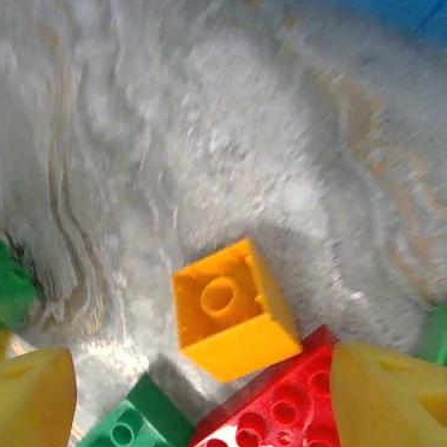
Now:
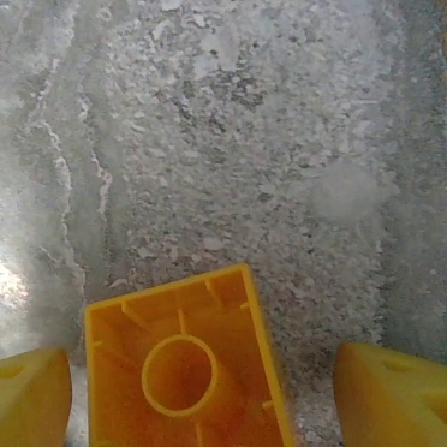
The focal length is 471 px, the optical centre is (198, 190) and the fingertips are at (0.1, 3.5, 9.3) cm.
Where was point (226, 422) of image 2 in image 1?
[242, 311]
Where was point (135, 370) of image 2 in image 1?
[198, 299]
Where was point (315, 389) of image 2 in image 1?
[308, 315]
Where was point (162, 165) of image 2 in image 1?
[202, 196]
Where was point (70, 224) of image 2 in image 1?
[160, 235]
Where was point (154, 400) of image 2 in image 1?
[207, 310]
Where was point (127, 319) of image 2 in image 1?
[193, 278]
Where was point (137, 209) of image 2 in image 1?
[193, 222]
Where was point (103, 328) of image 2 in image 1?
[181, 283]
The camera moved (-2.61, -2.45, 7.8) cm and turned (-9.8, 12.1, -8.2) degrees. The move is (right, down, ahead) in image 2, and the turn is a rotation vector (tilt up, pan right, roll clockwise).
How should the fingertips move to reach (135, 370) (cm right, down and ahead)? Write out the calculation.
Match in image 1: (198, 299)
Lens distortion: small
Without the rotation = (198, 299) rotated by (9.8, -12.1, 8.2) degrees = (88, 210)
Disparity in y = 210 − 370 = -160 px
Pixels from centre = 210 − 190 = 20 px
Depth = (focal length × move down − pixels from centre × move ahead) ÷ disparity = (471 × (-2.45) − 20 × 7.8) ÷ (-160) = (-1153.95 − 156) ÷ (-160) = -1309.95 ÷ (-160) = 8.2 cm
Right of the camera = (x − centre x) × depth ÷ focal length = (135 − 198) × 8.2 ÷ 471 = -1.1 cm
Down from the camera = (y − centre y) × depth ÷ focal length = (370 − 190) × 8.2 ÷ 471 = 3.1 cm
From the fingertips = (right, down, depth) − fingertips = (-1.1, 3.1, 8.2) − (0.1, 3.5, 9.3) = (-1.2, -0.4, -1.1) cm
Is that point where the fingertips would close? yes
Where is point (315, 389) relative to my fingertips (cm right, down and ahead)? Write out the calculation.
Match in image 1: (308, 315)
Lens distortion: small
Without the rotation = (308, 315) rotated by (9.8, -12.1, 8.2) degrees = (193, 237)
Disparity in y = 237 − 389 = -152 px
Pixels from centre = 237 − 190 = 47 px
Depth = (focal length × move down − pixels from centre × move ahead) ÷ disparity = (471 × (-2.45) − 47 × 7.8) ÷ (-152) = (-1153.95 − 366.6) ÷ (-152) = -1520.55 ÷ (-152) = 10.0 cm
Right of the camera = (x − centre x) × depth ÷ focal length = (315 − 198) × 10.0 ÷ 471 = 2.5 cm
Down from the camera = (y − centre y) × depth ÷ focal length = (389 − 190) × 10.0 ÷ 471 = 4.2 cm
From the fingertips = (right, down, depth) − fingertips = (2.5, 4.2, 10.0) − (0.1, 3.5, 9.3) = (2.4, 0.7, 0.7) cm
Is that point where the fingertips would close? maybe
